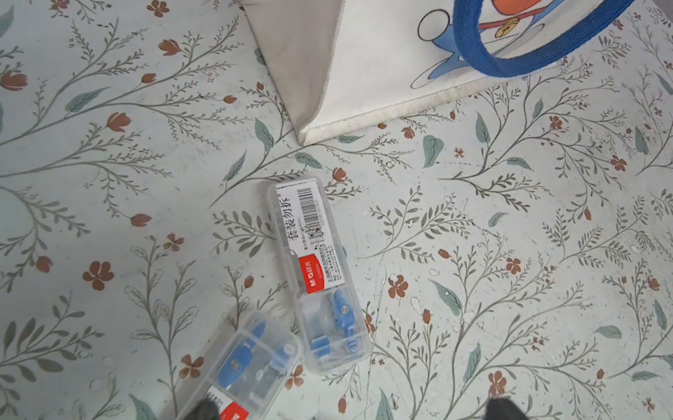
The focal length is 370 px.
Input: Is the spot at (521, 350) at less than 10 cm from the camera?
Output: no
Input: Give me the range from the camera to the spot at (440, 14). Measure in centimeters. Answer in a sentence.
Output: Seen from the camera, the spot at (440, 14) lies at a depth of 22.5 cm.
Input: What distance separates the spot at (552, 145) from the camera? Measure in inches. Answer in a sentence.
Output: Along the camera's viewing axis, the spot at (552, 145) is 13.7 in out.
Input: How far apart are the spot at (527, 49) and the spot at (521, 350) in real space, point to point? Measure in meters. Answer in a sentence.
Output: The distance of the spot at (527, 49) from the spot at (521, 350) is about 0.232 m.
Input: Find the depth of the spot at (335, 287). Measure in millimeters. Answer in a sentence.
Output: Measured from the camera, the spot at (335, 287) is 251 mm away.
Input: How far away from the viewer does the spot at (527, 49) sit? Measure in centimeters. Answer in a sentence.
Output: Seen from the camera, the spot at (527, 49) lies at a depth of 30.7 cm.
